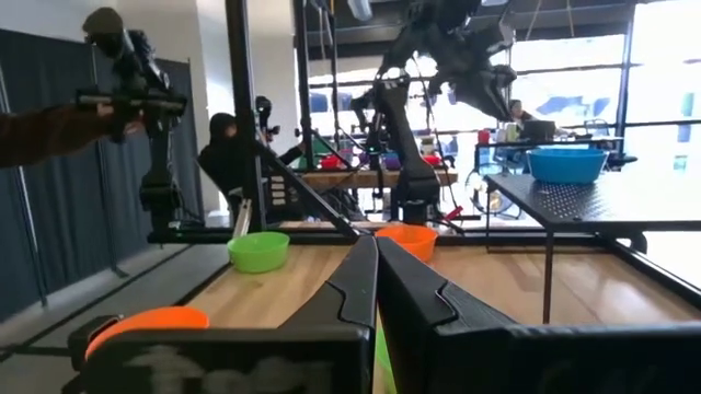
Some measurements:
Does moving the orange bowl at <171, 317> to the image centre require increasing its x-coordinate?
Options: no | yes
yes

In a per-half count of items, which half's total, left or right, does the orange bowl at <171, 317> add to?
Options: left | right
left

